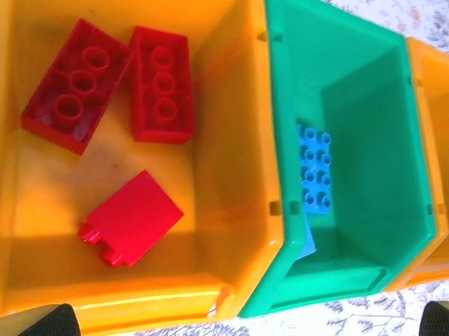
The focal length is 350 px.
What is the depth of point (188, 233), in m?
0.22
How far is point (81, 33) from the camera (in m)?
0.18
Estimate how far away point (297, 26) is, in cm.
21.1
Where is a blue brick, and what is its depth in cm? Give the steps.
Location: (314, 140)
Edges: (314, 128), (315, 213)
Size in pixels = sqrt((315 - 314)**2 + (213 - 128)**2) = 85 px
Actual size ~ 6.2 cm
Distance from the camera = focal length * actual size / size in pixels = 350 * 6.2 / 85 = 25.5 cm
